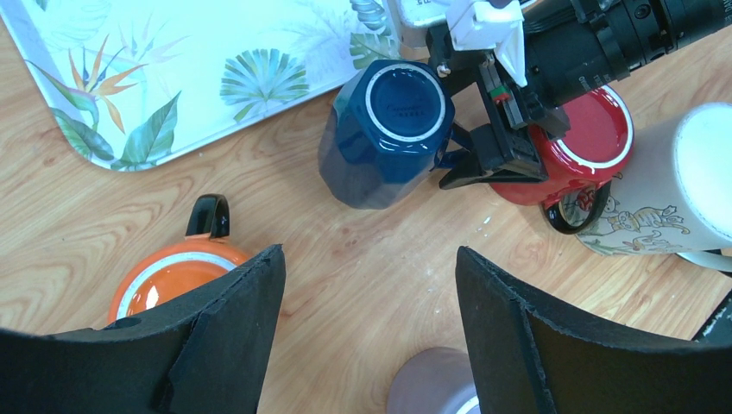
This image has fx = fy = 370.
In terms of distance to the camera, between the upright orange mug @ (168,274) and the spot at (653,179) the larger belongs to the spot at (653,179).
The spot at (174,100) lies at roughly 28.8cm from the camera.
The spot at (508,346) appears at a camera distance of 9.2cm.
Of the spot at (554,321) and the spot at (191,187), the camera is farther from the spot at (191,187).
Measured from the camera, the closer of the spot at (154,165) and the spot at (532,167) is the spot at (532,167).
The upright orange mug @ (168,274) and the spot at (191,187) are 10.9cm apart.
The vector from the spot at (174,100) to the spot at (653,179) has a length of 35.5cm.
